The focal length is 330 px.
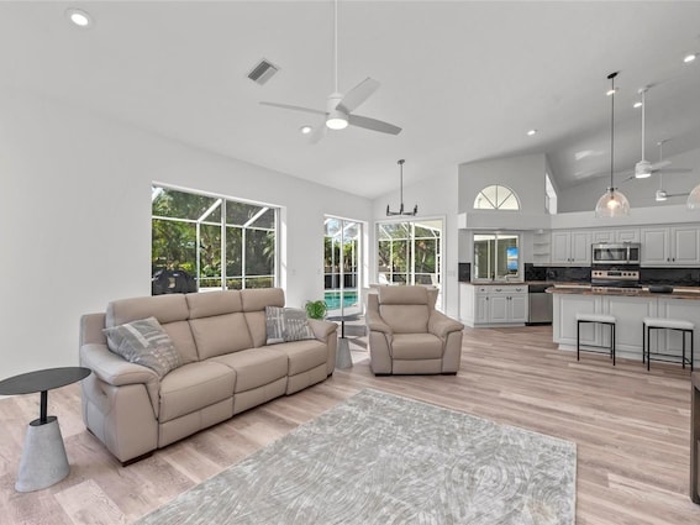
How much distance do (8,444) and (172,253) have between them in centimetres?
265

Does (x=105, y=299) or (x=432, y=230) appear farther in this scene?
(x=432, y=230)

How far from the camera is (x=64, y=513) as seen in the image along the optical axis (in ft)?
5.79

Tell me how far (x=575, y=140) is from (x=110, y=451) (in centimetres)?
810

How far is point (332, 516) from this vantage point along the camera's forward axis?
175cm

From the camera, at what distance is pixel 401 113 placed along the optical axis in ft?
14.9

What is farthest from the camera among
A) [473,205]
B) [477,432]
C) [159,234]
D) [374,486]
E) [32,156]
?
[473,205]

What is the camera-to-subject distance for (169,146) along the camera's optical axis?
4.43 metres

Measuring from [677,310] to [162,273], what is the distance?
22.4 feet

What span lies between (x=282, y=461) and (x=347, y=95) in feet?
8.36

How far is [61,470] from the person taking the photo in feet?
6.66

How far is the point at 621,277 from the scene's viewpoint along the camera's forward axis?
6.74 m

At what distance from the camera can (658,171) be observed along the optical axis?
4600 millimetres

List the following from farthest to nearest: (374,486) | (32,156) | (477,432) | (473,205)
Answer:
1. (473,205)
2. (32,156)
3. (477,432)
4. (374,486)

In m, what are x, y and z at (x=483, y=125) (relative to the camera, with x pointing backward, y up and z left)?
(-5.38, 2.19, -2.13)

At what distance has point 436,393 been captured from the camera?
3.44 metres

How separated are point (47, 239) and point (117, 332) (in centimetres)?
181

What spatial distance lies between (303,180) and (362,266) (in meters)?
2.95

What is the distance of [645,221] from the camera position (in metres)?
6.56

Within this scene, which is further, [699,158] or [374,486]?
[699,158]

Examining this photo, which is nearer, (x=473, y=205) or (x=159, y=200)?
(x=159, y=200)

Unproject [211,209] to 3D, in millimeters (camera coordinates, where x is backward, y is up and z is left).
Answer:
(-5186, 827, 2156)

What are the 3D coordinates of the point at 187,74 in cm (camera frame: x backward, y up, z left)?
(-325, 183, 159)
